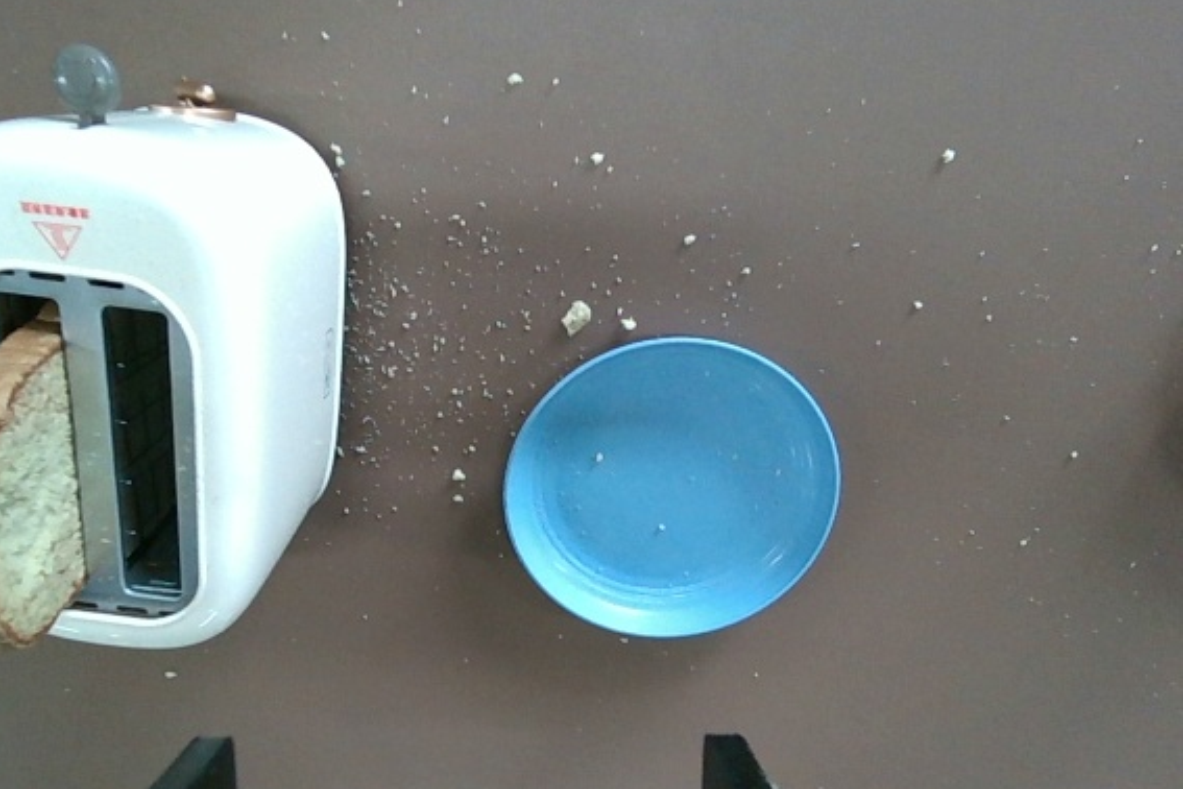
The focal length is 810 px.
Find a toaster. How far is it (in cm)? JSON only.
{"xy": [178, 226], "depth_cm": 28.6}
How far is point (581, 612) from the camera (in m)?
0.509
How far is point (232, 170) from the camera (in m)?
0.314
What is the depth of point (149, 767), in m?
0.603
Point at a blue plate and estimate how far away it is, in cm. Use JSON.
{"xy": [674, 470], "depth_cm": 49.1}
